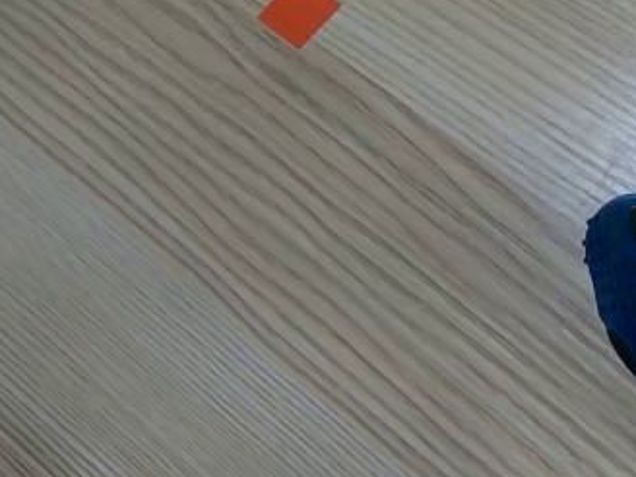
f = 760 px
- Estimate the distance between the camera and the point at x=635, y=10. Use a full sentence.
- Relative to the camera, the point at x=635, y=10 sits at a depth of 22.0 cm.
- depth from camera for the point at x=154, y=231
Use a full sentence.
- The distance from the camera to the point at x=154, y=231 is 23.6 cm.
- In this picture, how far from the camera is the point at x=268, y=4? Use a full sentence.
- The point at x=268, y=4 appears at a camera distance of 24.3 cm.
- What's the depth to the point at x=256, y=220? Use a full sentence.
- Seen from the camera, the point at x=256, y=220 lies at a depth of 23.1 cm.
